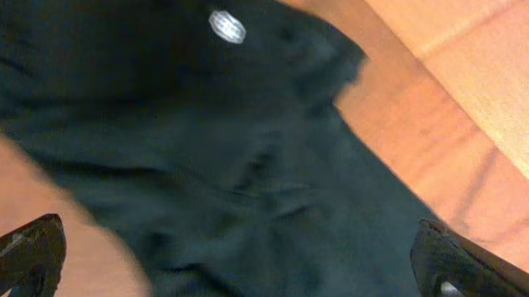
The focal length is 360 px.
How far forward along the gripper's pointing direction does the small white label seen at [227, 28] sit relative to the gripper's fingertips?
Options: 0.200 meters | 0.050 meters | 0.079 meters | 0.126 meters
0.200 meters
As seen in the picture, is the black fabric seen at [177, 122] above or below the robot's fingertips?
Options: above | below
above
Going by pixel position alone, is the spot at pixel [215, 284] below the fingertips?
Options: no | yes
yes
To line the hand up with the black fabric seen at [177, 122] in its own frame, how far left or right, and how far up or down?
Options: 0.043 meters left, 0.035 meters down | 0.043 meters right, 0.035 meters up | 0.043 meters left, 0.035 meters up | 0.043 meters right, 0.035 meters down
0.043 meters left, 0.035 meters down
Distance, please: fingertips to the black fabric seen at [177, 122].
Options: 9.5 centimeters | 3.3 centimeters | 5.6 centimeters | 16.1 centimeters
16.1 centimeters
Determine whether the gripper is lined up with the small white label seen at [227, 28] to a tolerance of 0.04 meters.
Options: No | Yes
Yes
